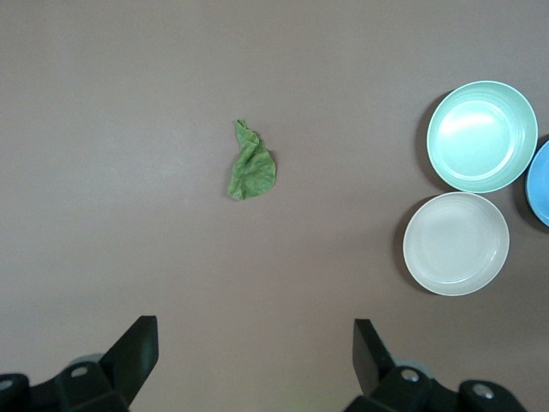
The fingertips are 47.4 centimetres off the table.
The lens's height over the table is 62.9 centimetres.
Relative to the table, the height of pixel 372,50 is 0.0 centimetres.
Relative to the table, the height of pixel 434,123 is 1.8 centimetres.
